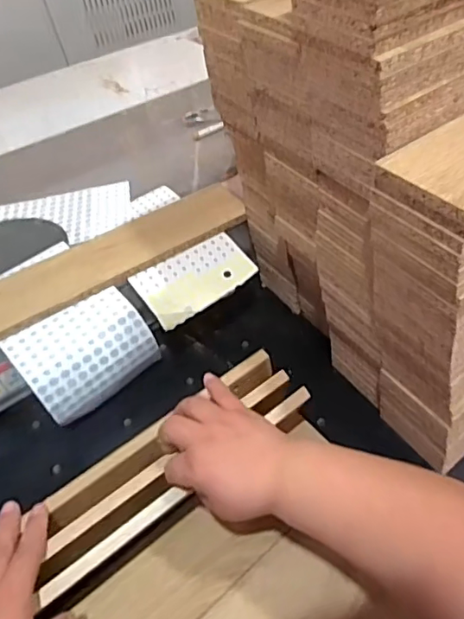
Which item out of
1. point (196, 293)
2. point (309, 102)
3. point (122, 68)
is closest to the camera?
point (309, 102)

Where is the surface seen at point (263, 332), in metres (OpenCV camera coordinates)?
(0.046, 0.027, 0.726)

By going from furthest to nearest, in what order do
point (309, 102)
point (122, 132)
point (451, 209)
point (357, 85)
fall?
point (122, 132) > point (309, 102) > point (357, 85) > point (451, 209)

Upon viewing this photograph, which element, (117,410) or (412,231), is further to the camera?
(117,410)

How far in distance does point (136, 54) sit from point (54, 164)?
43.5 cm

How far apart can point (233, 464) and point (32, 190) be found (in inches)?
23.78

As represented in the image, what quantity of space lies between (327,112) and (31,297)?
414mm

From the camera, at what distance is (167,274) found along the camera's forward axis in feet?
2.224

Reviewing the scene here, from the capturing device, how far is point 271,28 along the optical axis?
1.396 ft

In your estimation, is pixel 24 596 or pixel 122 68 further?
pixel 122 68

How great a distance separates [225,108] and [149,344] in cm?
28.8

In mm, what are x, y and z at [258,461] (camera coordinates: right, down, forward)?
(25, 119, 452)

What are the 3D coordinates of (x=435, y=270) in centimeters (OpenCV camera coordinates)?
(15.1, -3.0, 38.0)

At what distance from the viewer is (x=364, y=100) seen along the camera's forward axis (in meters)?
0.371

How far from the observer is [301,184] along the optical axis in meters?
0.520

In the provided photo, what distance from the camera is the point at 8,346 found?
0.634 meters

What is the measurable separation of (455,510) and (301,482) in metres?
0.116

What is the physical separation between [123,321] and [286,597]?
327 millimetres

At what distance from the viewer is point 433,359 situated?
17.62 inches

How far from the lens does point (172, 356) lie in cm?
72.4

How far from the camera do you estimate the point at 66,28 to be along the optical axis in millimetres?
2178

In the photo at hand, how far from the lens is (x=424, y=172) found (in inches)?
14.13

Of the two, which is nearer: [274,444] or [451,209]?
[451,209]
